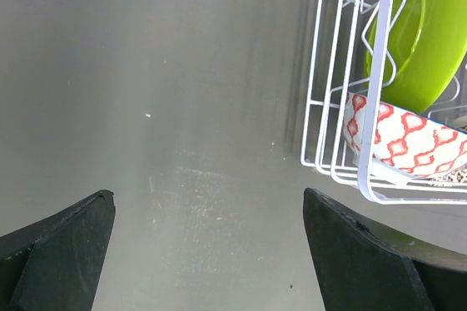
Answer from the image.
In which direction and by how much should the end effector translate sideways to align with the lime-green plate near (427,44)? Best guess: 6.6 in to the right.
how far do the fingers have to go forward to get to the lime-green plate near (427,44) Around 5.6 in to go.
